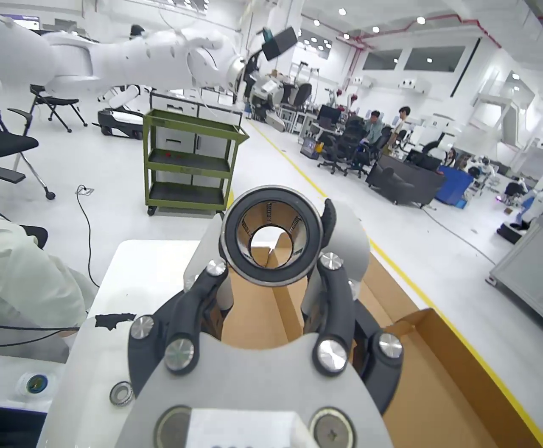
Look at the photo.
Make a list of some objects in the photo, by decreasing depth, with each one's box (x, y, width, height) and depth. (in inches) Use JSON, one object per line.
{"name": "black computer monitor", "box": [317, 105, 24, 21], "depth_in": 151.6}
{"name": "black office chair", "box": [317, 136, 31, 39], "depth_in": 139.3}
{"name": "black computer monitor", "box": [405, 150, 37, 21], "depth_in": 107.6}
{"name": "green utility cart", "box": [143, 109, 106, 107], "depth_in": 70.4}
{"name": "metal bearing ring", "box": [109, 381, 25, 25], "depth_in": 12.5}
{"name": "brown cardboard box", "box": [223, 237, 318, 211], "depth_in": 10.2}
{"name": "metal bearing ring", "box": [220, 185, 103, 102], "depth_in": 4.2}

